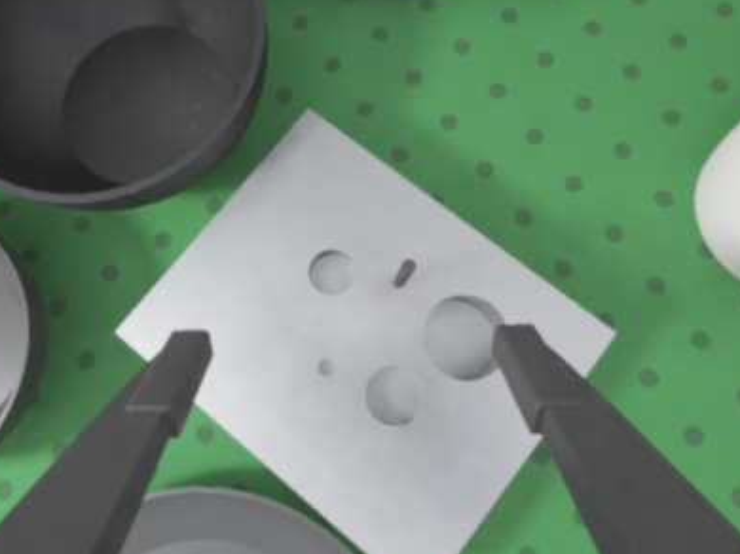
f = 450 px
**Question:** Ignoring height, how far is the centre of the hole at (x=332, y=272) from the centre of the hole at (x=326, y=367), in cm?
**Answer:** 3.9

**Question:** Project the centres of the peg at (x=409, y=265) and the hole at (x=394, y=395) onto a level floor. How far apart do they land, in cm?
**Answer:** 4.6

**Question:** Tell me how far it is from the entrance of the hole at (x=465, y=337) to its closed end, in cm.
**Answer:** 2.2

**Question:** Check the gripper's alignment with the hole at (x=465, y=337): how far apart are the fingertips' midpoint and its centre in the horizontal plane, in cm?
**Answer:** 4.6

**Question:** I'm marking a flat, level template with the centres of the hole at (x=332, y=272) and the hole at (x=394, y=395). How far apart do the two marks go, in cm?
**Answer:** 5.6

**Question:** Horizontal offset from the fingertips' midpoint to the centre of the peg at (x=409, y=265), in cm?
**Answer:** 3.2

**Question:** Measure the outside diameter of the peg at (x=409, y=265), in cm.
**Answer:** 0.5

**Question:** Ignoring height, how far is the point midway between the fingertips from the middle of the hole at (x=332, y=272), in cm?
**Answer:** 3.1

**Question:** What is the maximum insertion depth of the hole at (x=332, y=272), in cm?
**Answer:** 1.1

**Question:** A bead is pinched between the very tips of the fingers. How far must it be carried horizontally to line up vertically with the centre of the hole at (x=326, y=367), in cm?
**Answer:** 1.4

